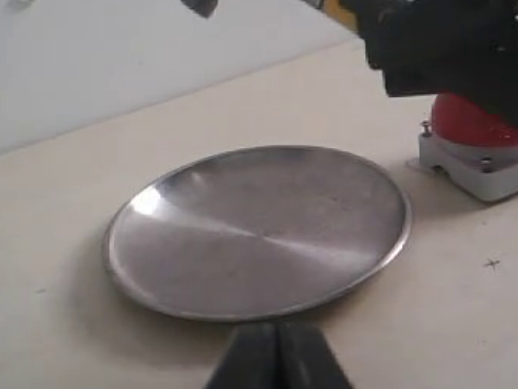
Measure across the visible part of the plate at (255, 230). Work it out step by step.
Real size: about 19.9 cm
Edge pixels: (107, 263), (408, 203)
Apparent size = sqrt((408 - 107)^2 + (263 - 203)^2) = 307 px
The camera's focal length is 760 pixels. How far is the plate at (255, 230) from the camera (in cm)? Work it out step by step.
Depth = focal length * real size / apparent size = 760 * 19.9 / 307 = 49.3 cm
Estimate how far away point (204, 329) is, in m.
0.443
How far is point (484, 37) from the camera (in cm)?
29.5
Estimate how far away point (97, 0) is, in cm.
68.1
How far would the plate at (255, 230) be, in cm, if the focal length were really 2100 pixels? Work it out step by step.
Depth = focal length * real size / apparent size = 2100 * 19.9 / 307 = 136.1 cm
